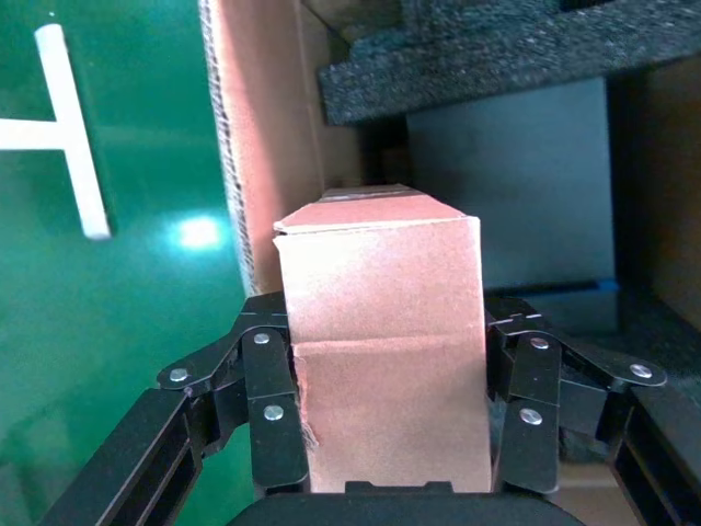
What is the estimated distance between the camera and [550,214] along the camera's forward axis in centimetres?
44.2

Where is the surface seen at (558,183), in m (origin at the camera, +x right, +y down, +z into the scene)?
(0.185, -0.071, 0.431)

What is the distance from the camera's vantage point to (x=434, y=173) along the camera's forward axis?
44.9 cm

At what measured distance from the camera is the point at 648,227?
0.45 metres

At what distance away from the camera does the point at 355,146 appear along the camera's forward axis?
0.44 m

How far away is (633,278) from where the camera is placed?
0.47 metres

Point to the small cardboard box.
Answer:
(383,339)

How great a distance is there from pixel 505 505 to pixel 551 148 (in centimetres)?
40.7

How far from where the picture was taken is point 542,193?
437 mm

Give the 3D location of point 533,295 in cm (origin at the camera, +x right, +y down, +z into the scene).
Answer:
(17.2, 3.1, 45.4)

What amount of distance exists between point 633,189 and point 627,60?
18.8 cm

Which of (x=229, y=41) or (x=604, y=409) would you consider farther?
(x=229, y=41)

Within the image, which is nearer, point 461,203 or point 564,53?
point 564,53

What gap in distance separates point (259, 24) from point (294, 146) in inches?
2.76

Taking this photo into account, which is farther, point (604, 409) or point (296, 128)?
point (296, 128)

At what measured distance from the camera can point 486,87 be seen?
329 mm

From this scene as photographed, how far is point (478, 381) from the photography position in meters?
0.13

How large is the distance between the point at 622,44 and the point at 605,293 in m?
0.22
